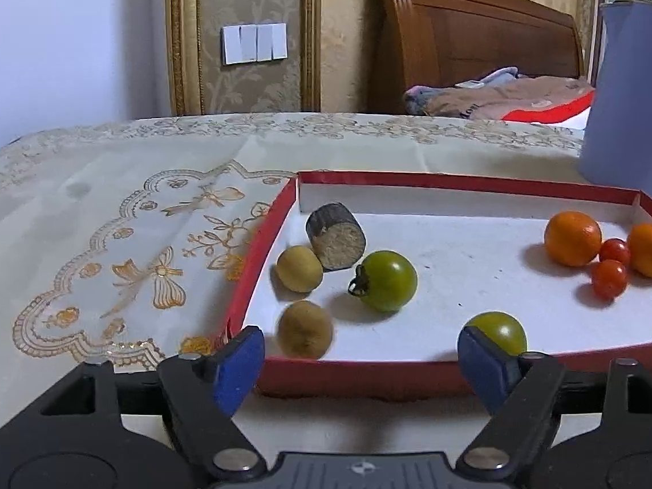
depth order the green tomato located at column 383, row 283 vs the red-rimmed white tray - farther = the red-rimmed white tray
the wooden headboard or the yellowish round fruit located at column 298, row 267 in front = the yellowish round fruit
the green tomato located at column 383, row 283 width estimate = 0.034 m
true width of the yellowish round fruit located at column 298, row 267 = 0.026 m
